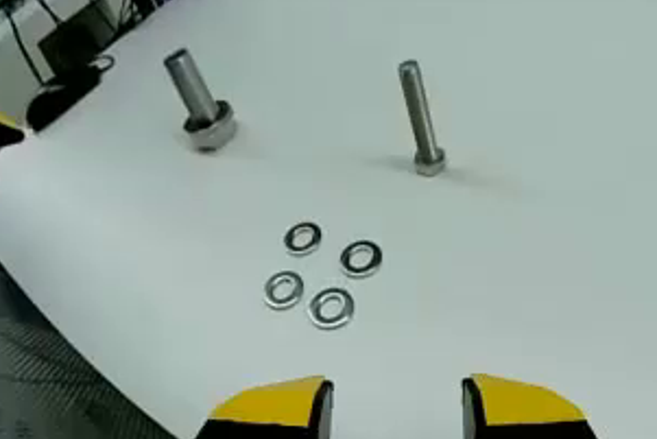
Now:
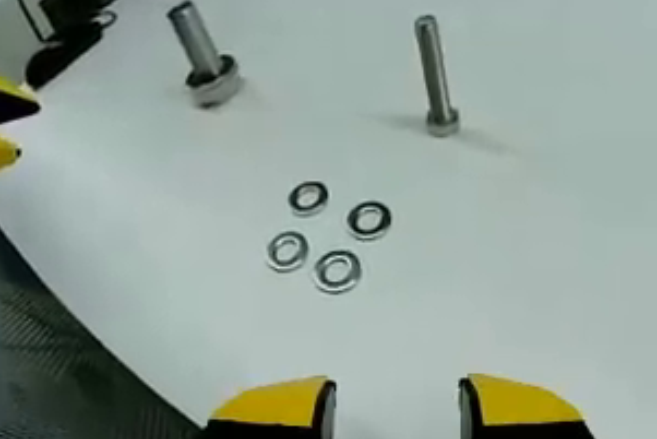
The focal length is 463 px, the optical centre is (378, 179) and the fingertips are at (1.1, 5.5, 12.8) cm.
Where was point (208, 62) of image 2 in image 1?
[204, 107]
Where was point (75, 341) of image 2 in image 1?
[76, 376]
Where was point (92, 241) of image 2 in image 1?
[93, 280]
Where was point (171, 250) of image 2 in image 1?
[170, 289]
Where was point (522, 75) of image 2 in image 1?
[506, 111]
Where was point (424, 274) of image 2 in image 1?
[415, 304]
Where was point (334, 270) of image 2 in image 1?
[329, 307]
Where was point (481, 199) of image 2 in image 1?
[468, 234]
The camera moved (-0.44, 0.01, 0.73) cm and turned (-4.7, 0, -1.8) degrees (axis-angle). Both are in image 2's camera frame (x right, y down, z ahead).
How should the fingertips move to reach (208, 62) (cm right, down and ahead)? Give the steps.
Match in image 1: (204, 107)
Lens distortion: too large to triangulate
Depth by eye: about 27.3 cm
Right of the camera: about -10.8 cm
Down from the camera: about -7.5 cm
Offset = (right, down, depth) - fingertips = (-10.8, -7.5, 27.3) - (1.1, 5.5, 12.8) = (-11.9, -13.0, 14.5) cm
Would closing now pinch that exact spot? no
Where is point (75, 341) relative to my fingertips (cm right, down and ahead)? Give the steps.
Match in image 1: (76, 376)
Lens distortion: too large to triangulate
Depth by eye: about 19.0 cm
Right of the camera: about -15.7 cm
Down from the camera: about 8.4 cm
Offset = (right, down, depth) - fingertips = (-15.7, 8.4, 19.0) - (1.1, 5.5, 12.8) = (-16.8, 2.9, 6.2) cm
Would closing now pinch that exact spot? no
